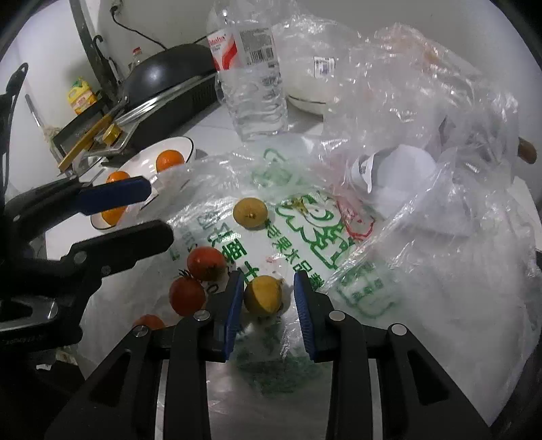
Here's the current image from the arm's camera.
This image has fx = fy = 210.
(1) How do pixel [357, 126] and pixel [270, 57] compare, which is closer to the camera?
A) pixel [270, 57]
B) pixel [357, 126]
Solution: B) pixel [357, 126]
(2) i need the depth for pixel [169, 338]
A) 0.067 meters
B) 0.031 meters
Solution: A) 0.067 meters
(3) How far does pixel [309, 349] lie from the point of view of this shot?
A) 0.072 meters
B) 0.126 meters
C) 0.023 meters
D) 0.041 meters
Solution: A) 0.072 meters
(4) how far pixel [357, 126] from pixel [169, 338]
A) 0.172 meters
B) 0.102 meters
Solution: A) 0.172 meters
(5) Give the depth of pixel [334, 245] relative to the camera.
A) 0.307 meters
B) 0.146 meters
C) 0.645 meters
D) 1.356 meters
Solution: B) 0.146 meters
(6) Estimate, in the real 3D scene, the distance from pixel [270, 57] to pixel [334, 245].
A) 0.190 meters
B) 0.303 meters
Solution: A) 0.190 meters
